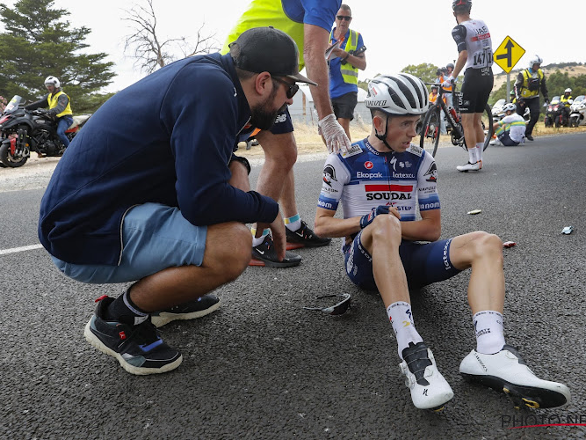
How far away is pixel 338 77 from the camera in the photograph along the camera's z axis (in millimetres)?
6660

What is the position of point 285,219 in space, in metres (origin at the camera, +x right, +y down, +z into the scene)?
(-0.06, 0.00, 3.76)

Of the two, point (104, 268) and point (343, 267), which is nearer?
point (104, 268)

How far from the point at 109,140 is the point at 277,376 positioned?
1.14m

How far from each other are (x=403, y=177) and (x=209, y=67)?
3.94 feet

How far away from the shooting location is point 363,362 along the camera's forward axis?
194 centimetres

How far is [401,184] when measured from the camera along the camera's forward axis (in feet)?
8.18

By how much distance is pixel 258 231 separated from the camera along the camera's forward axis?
2.28 metres

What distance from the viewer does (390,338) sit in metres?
2.12

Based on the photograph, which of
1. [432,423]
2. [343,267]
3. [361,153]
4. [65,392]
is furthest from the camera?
[343,267]

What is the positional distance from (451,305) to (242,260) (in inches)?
47.4

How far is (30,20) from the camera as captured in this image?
112ft

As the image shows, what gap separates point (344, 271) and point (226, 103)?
1.66 meters

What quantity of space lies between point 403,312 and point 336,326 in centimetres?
52

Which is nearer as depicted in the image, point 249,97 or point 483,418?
point 483,418

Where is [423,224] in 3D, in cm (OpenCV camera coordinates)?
(68, 2, 240)

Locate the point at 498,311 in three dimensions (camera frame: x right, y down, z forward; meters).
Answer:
(0.82, 0.36, 1.84)

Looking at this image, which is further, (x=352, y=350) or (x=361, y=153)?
(x=361, y=153)

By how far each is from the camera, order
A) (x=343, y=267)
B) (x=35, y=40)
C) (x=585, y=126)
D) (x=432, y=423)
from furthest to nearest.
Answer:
(x=35, y=40) → (x=585, y=126) → (x=343, y=267) → (x=432, y=423)

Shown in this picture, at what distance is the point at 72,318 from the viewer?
8.29 ft

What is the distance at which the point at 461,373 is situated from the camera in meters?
1.77

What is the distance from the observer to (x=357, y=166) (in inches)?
99.5

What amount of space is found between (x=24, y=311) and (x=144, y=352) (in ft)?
3.52
